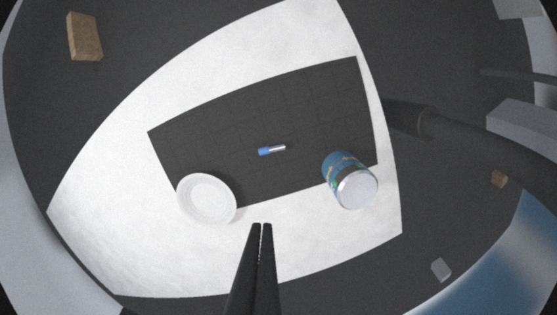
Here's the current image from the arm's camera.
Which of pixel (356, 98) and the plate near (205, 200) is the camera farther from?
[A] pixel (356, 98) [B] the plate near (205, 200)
B
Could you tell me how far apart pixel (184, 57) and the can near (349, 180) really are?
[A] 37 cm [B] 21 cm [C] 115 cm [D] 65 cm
A
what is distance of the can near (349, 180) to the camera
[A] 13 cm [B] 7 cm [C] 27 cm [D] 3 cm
C
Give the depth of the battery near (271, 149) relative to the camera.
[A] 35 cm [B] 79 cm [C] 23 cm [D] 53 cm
A
